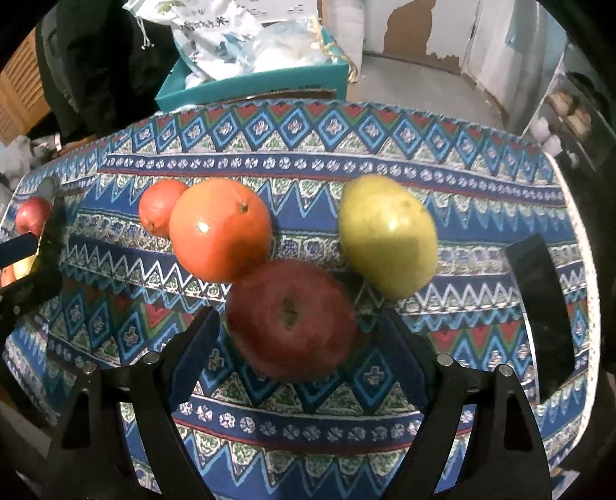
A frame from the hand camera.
Operator: Where in the image do you see the yellow-green fruit, and how far from the camera (in inches)?
Robot: (389, 235), 4.6 inches
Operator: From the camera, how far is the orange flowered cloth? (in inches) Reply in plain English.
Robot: This photo doesn't show any orange flowered cloth.
Operator: Depth estimate for the dark red apple at (293, 319), please. (in inches) Reply in plain English.
Robot: Looks like 3.9 inches.
Operator: Distance of the spot at (315, 81) relative to the spot at (409, 315)? (in inches) Reply in plain English.
Robot: The distance is about 15.0 inches.
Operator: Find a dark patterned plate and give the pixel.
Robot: I can't tell, because I don't see any dark patterned plate.
